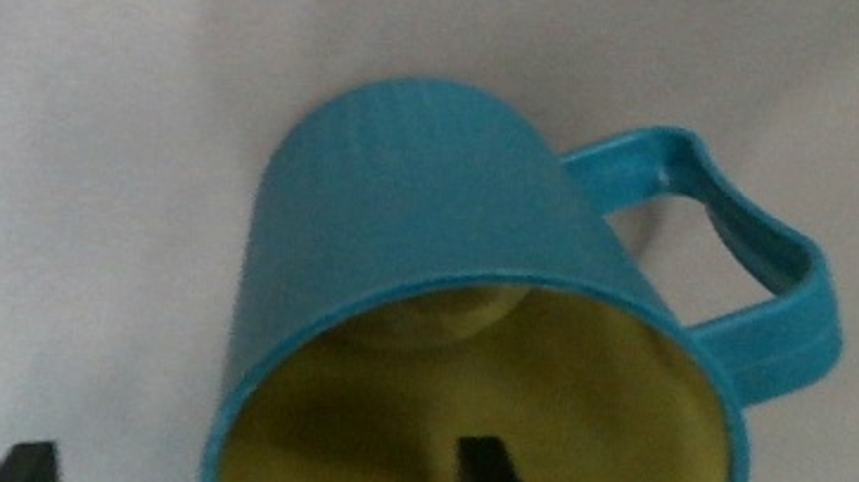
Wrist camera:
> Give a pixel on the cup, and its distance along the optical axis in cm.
(435, 250), 12.3 centimeters
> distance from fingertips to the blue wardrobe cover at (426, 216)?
Can't see any blue wardrobe cover.
